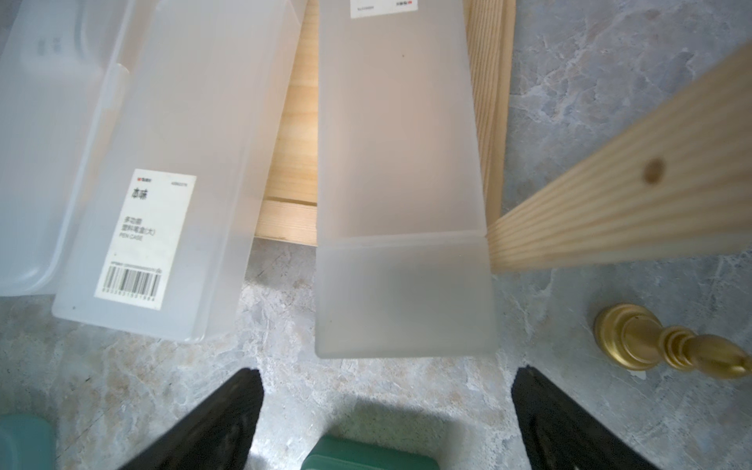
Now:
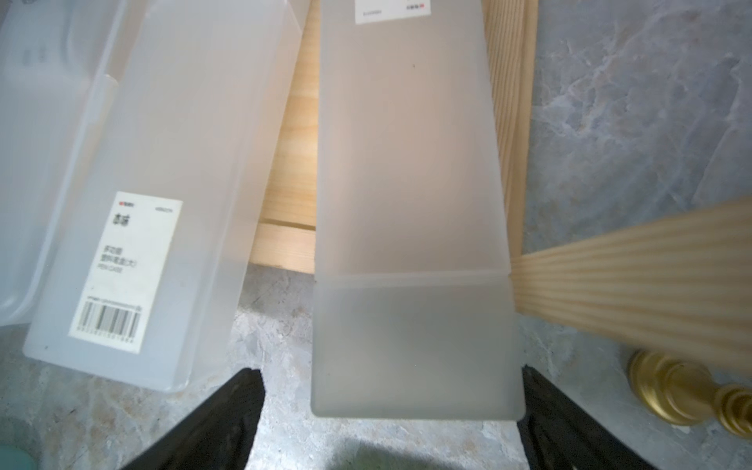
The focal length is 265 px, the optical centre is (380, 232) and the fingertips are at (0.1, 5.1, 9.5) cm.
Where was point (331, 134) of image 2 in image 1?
[330, 116]
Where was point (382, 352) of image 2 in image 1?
[377, 302]
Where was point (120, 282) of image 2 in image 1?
[141, 248]
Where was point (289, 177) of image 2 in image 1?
[290, 158]
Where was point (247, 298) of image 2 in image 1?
[252, 272]
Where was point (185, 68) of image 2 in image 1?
[192, 59]
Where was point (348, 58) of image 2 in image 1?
[344, 49]
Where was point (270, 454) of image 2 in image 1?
[276, 411]
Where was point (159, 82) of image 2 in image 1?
[169, 72]
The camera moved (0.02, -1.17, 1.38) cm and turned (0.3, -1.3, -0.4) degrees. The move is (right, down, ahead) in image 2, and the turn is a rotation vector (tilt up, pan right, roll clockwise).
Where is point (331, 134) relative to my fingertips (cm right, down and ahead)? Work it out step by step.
Same point in image 1: (330, 116)
Lens distortion: small, but non-square pixels can throw off triangulation
Estimated depth ≈ 11.2 cm
Right of the camera ≈ -2.1 cm
Down from the camera ≈ -3.9 cm
From the fingertips = (right, down, depth) - fingertips = (-2.1, -3.9, 11.2) - (0.1, 5.1, 9.5) = (-2.2, -9.0, 1.7) cm
Between the fingers? no
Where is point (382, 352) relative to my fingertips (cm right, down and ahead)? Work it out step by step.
Same point in image 1: (377, 302)
Lens distortion: small
Without the rotation = (377, 302) rotated by (-0.3, 1.3, 0.4) degrees = (383, 303)
Shift in y = 303 - 352 = -49 px
Pixels from centre = 303 - 232 = 71 px
Depth = (focal length * move down - pixels from centre * move ahead) / shift = (265 * (-1.17) - 71 * 1.38) / (-49) = (-310.05 - 97.98) / (-49) = -408.03 / (-49) = 8.3 cm
Right of the camera ≈ 0.1 cm
Down from the camera ≈ 3.5 cm
From the fingertips = (right, down, depth) - fingertips = (0.1, 3.5, 8.3) - (0.1, 5.1, 9.5) = (0.0, -1.6, -1.2) cm
Between the fingers? no
